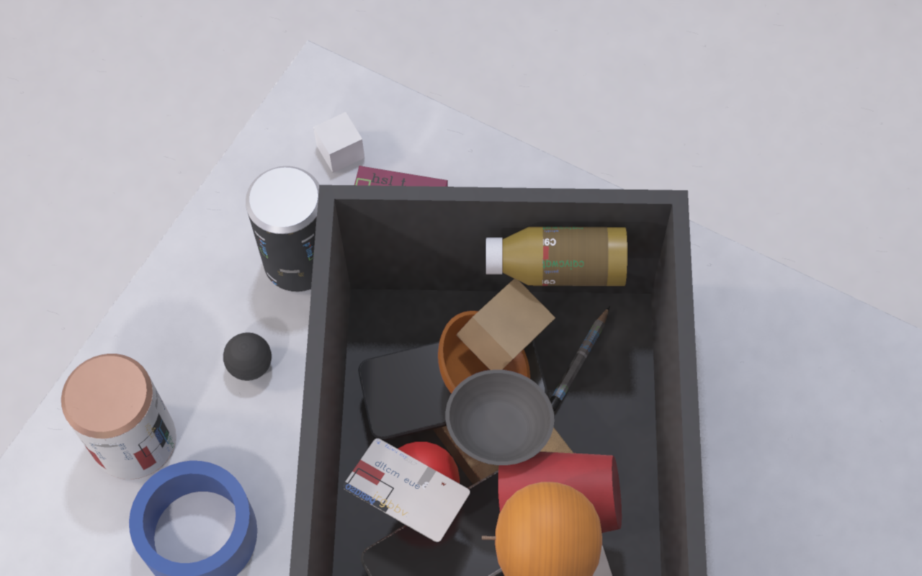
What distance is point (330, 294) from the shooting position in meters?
1.181

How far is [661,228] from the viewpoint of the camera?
122.5 cm

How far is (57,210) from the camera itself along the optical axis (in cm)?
231.2

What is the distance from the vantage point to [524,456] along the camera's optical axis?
1133mm

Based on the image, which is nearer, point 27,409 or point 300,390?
point 300,390

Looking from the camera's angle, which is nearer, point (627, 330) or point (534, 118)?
point (627, 330)

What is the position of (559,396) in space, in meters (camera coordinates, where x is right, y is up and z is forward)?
(0.086, -0.095, 1.285)

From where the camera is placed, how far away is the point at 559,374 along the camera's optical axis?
1.304m

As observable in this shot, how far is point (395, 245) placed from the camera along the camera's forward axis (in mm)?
1265

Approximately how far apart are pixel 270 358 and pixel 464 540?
244 mm

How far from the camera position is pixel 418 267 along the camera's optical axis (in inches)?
51.22

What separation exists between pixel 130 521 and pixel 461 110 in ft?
4.276

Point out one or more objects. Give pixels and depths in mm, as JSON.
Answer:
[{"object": "can", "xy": [119, 415], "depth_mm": 1177}, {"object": "block", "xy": [505, 325], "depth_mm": 1195}]

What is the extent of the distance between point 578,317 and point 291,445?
28.1 centimetres

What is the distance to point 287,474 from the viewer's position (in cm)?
126.9

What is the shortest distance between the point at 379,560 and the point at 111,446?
0.236 metres

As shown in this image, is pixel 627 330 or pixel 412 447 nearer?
pixel 412 447

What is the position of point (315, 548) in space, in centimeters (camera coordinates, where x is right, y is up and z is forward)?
(-10.9, -19.5, 110.2)
